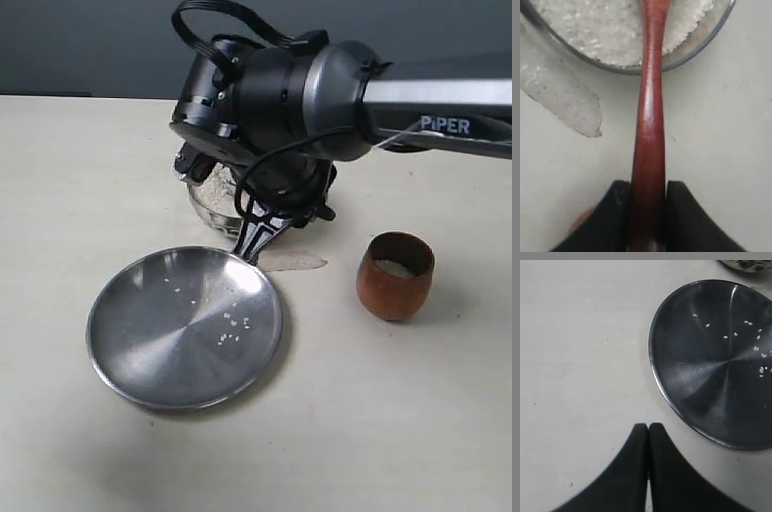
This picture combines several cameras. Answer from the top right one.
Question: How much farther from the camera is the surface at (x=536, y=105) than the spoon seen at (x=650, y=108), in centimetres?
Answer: 8.4

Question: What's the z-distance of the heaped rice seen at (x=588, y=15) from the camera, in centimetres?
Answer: 13.7

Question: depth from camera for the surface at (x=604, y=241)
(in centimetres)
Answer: 7.6

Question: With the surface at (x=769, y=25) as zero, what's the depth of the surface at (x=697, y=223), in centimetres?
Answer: -21.9

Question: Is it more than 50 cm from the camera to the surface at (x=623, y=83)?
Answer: No.

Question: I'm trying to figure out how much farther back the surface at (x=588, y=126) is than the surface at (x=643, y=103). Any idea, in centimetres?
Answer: 10.7

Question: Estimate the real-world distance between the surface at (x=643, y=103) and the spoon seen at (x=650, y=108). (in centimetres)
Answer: 0.3

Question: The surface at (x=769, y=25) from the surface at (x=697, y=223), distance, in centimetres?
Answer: 27.5

